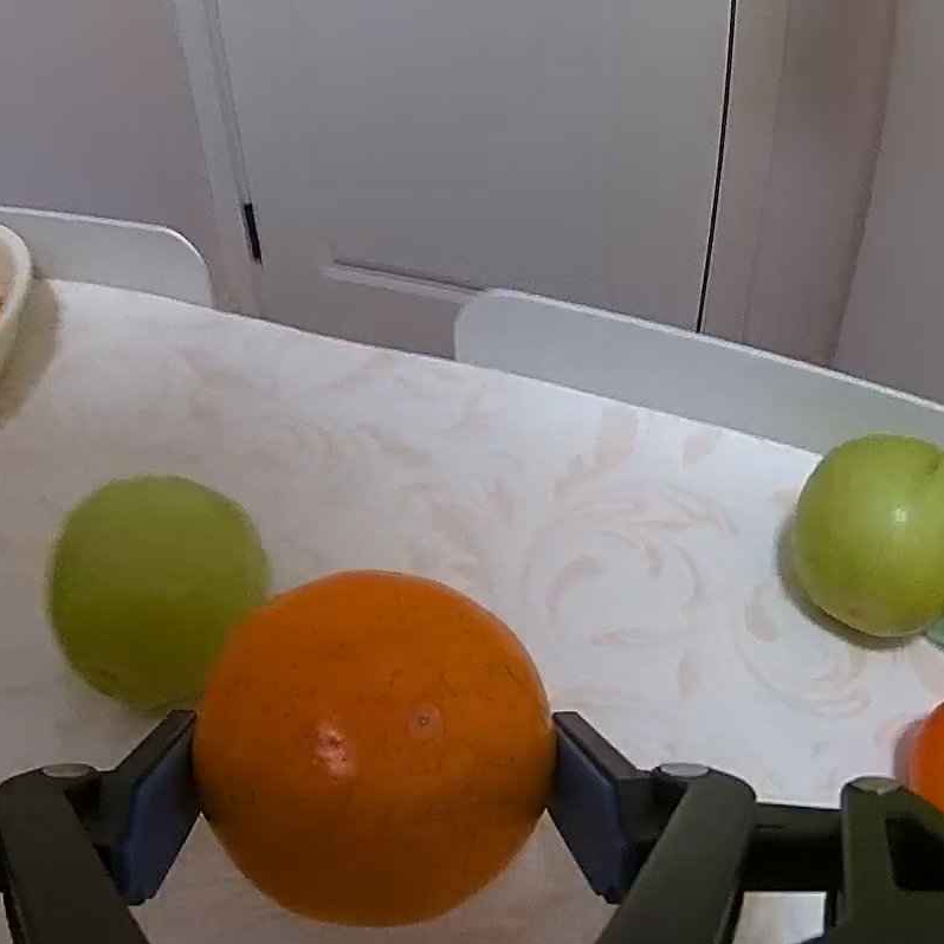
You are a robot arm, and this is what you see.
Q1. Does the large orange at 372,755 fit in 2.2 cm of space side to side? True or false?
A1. false

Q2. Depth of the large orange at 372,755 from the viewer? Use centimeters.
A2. around 11.3 cm

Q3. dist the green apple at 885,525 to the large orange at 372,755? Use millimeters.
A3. around 148 mm

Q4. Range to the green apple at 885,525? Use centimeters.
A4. around 18.7 cm

